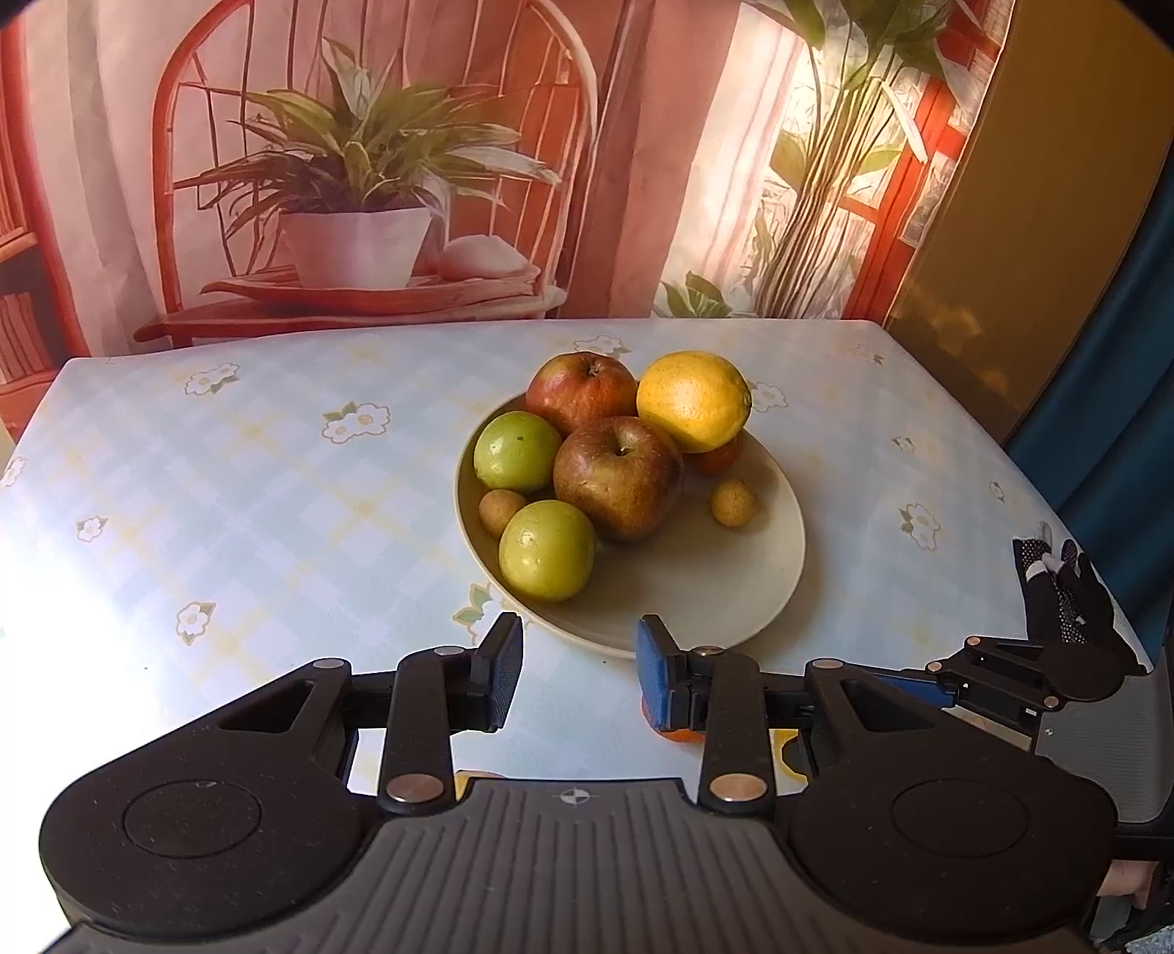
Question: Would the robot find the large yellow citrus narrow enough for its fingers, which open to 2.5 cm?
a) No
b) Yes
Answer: a

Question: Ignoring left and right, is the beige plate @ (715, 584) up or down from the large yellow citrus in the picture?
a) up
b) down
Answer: b

